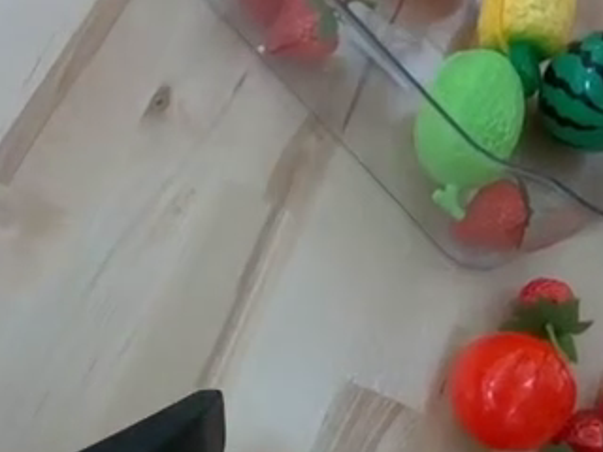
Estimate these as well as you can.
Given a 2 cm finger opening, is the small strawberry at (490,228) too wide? yes
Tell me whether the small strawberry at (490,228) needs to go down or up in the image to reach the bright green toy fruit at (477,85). up
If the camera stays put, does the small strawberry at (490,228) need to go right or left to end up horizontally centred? left
